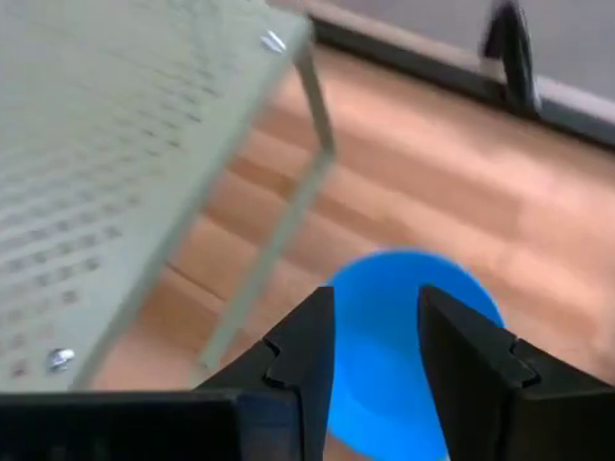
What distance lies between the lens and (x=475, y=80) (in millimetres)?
327

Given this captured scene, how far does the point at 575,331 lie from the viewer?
0.264m

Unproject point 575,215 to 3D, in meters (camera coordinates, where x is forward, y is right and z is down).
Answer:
(0.289, 0.197, -0.011)

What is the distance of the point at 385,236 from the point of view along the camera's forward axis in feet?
1.018

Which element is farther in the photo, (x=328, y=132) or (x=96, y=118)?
(x=328, y=132)

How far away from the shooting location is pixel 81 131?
0.698 ft

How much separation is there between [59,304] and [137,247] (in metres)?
0.039

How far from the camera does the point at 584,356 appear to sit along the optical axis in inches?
10.16

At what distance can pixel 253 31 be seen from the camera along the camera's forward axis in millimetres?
217

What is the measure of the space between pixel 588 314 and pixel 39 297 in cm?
31.7

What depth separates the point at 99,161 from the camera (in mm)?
204

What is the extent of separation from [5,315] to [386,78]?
30.8 cm

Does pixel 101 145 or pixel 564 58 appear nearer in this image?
pixel 101 145

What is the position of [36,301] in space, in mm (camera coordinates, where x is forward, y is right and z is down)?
(185, -114, 30)

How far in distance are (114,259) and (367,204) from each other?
7.50 inches

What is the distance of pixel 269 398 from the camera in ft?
0.142

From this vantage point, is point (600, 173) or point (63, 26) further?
point (600, 173)

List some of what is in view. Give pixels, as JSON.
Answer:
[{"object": "blue bowl", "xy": [397, 277]}]
